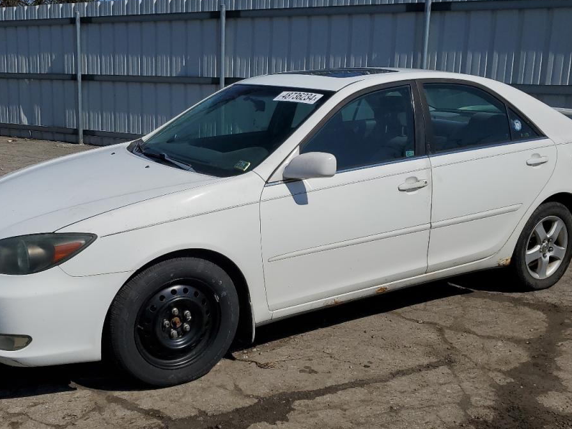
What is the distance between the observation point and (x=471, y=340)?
458 centimetres

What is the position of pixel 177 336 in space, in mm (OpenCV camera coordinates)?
(-562, 631, 3738)

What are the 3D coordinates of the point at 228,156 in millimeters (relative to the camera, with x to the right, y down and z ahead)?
(-334, -337, 4224)

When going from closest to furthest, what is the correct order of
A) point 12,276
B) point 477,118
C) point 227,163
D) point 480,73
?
point 12,276, point 227,163, point 477,118, point 480,73

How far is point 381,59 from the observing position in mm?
10081

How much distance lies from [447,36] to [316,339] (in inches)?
246

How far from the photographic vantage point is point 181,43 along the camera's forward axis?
1181cm

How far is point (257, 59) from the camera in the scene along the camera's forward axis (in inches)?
436

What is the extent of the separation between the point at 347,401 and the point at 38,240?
174cm

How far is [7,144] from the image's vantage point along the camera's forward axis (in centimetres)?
1335

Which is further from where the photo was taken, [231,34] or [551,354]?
[231,34]

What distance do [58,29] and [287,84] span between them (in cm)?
982

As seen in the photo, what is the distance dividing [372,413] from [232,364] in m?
0.91

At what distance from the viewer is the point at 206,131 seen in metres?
4.85

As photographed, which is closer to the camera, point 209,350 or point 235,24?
point 209,350

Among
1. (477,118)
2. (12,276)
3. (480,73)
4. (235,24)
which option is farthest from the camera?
(235,24)

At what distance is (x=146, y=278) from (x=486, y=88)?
2.79m

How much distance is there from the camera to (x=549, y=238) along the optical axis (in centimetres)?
533

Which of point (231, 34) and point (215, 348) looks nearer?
point (215, 348)

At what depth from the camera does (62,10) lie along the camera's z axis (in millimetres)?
13061

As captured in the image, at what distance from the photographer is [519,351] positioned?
4438 millimetres

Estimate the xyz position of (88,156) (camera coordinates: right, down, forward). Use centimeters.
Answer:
(-131, -39, 480)

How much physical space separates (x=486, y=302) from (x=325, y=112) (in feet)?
6.59
